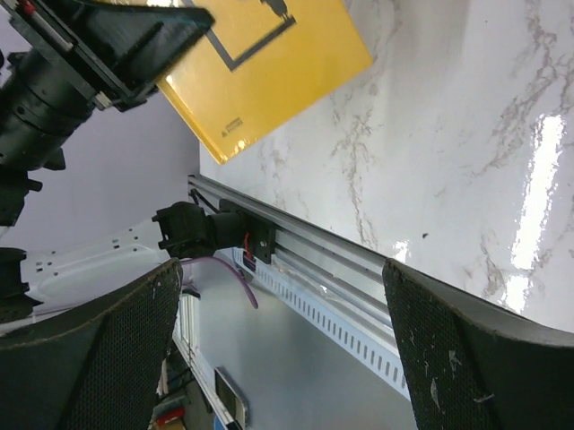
3D distance between the point at (x=363, y=27) and the point at (x=329, y=20) - 0.134 meters
more distant: the point at (x=74, y=37) or the point at (x=452, y=279) - the point at (x=452, y=279)
farther target (the point at (x=384, y=141), the point at (x=329, y=20)) - the point at (x=384, y=141)
